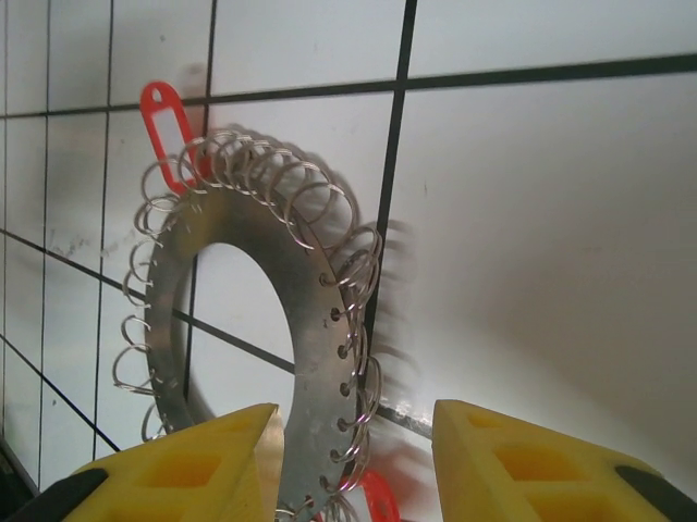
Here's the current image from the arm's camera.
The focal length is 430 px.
<question>Guess how far point (x=542, y=91) is from the lens. A rough figure will do.</question>
<answer>10 cm</answer>
<question>which one is more distant point (x=405, y=338) or point (x=107, y=133)</question>
<answer>point (x=107, y=133)</answer>
<question>Need depth of point (x=443, y=256) from the camera. A rough figure will do.</question>
<answer>12 cm</answer>
<question>From where this photo was taken, how far away is point (x=138, y=232)? A rough figure will do.</question>
<answer>23 cm</answer>
<question>distance camera point (x=259, y=291)
A rough figure will do.</question>
<answer>17 cm</answer>
